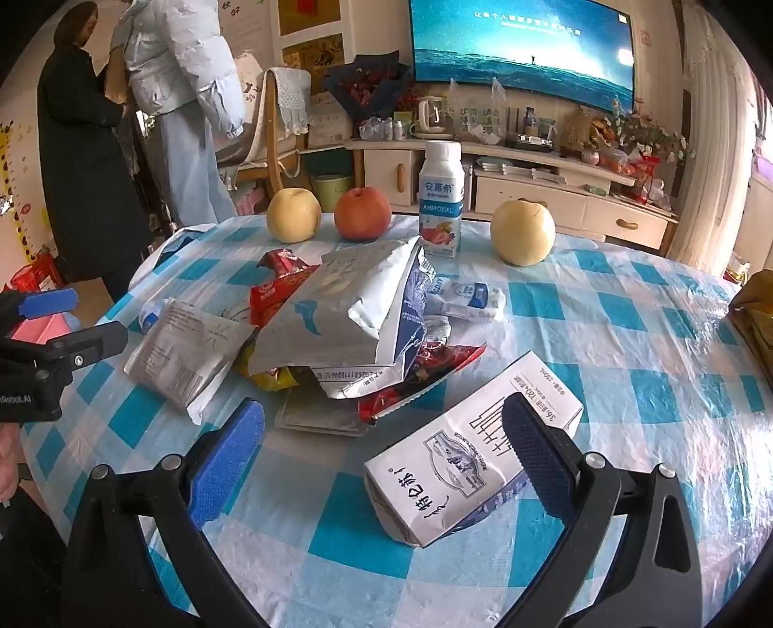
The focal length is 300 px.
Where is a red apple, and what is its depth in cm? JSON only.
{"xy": [363, 210], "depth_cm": 35.8}
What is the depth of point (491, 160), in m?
1.183
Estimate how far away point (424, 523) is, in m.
0.112
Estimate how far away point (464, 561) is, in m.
0.113
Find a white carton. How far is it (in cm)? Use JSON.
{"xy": [454, 463], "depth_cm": 13.2}
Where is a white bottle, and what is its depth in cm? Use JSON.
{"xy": [441, 179], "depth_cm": 28.9}
